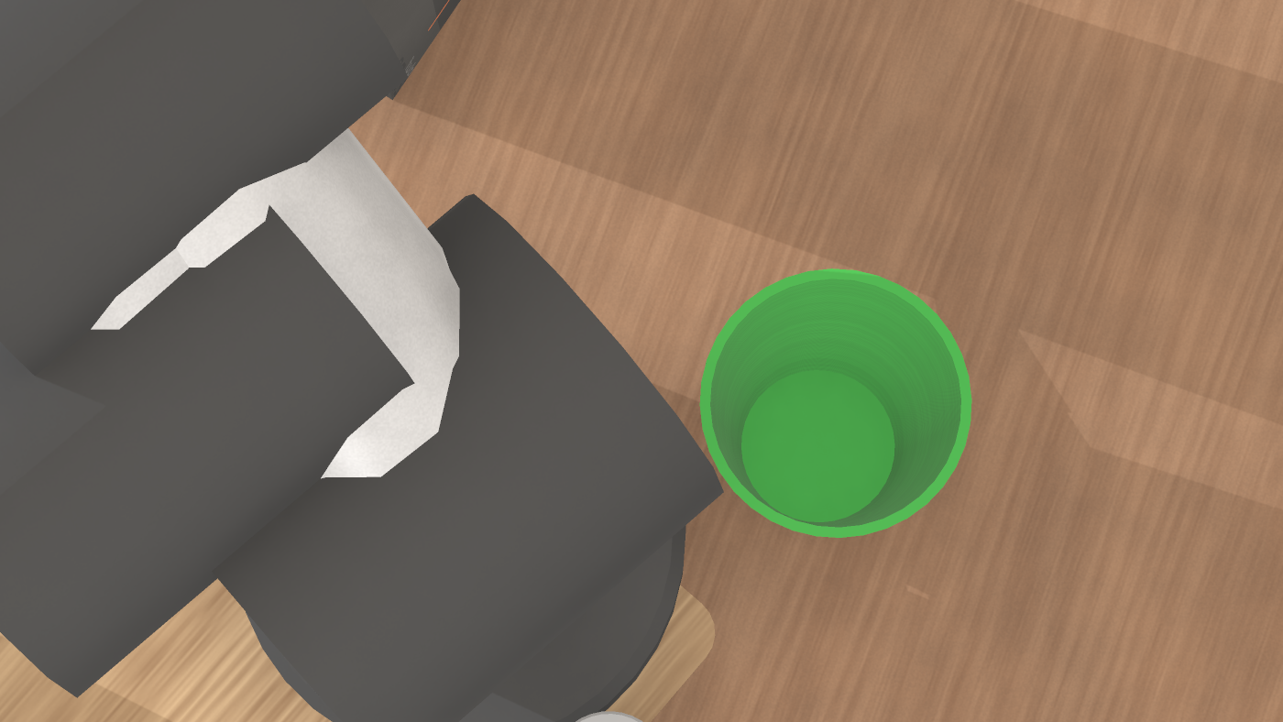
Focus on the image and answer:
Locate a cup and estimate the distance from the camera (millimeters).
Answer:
(836, 403), 1009 millimeters

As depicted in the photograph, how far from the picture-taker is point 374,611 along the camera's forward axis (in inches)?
31.34

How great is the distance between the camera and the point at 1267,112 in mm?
1028

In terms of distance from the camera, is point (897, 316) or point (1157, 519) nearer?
point (897, 316)

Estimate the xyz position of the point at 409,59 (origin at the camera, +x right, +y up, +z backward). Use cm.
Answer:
(-7.4, 9.6, -101.5)

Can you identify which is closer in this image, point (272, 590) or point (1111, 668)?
point (272, 590)

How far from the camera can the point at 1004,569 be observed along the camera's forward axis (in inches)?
39.56

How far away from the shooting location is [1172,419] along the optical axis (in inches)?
39.85

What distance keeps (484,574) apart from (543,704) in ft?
0.551

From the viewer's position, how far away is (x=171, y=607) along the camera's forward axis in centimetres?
79.3

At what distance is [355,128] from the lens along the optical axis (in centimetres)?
102.7

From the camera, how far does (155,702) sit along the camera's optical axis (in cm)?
99.8

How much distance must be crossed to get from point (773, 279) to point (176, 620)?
217 millimetres

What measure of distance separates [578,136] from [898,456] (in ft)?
0.480

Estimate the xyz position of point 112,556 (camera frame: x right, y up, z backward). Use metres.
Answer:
(-0.127, -0.047, -0.764)

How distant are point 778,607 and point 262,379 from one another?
28.4cm

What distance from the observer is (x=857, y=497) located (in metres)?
1.004

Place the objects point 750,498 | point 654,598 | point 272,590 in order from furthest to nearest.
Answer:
point 654,598 > point 750,498 > point 272,590
